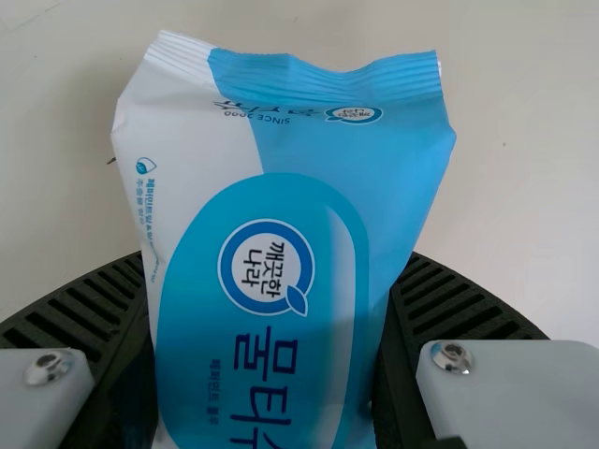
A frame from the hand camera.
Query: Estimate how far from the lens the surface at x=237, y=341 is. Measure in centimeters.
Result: 8.1
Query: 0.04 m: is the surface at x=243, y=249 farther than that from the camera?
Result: Yes
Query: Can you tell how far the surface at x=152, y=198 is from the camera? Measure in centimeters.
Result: 8.2
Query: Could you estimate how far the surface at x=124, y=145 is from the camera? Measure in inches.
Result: 3.2
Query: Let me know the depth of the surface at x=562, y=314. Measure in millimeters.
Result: 193
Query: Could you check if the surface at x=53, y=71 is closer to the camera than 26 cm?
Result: Yes
